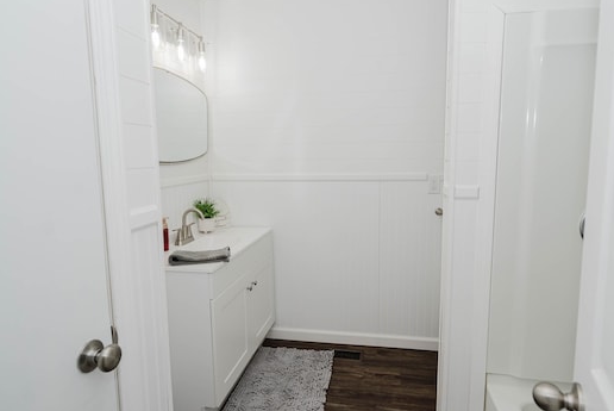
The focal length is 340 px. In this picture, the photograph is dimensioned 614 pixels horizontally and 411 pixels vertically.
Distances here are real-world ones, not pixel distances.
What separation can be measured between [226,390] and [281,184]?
54.2 inches

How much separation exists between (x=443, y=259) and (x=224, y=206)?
5.62ft

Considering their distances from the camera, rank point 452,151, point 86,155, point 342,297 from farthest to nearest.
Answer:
point 342,297
point 452,151
point 86,155

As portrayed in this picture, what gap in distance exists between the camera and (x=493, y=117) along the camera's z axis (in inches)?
53.5

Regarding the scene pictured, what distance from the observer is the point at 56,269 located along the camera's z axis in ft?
2.21

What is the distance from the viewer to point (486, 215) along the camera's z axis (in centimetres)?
142

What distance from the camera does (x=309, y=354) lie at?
2.52m

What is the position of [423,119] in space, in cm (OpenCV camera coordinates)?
(82, -61, 235)

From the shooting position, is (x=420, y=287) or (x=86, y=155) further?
(x=420, y=287)

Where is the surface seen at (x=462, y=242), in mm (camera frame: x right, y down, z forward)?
(671, 157, 1449)

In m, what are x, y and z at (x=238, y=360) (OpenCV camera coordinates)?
(-0.40, 0.91, 2.08)

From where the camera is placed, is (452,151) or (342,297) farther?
(342,297)

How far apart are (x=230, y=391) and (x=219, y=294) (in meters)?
0.68

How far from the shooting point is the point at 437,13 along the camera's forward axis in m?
2.23

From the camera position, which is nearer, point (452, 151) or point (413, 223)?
point (452, 151)

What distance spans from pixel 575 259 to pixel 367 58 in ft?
5.72

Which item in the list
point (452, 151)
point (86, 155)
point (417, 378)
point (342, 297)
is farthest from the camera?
point (342, 297)

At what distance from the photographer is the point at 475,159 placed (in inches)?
54.9

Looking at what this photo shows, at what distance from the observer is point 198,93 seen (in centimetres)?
245

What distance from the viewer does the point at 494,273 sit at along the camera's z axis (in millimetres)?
1458

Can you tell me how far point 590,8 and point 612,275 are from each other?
4.42 feet

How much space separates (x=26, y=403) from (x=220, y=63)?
243cm

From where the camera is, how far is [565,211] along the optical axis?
4.62 ft
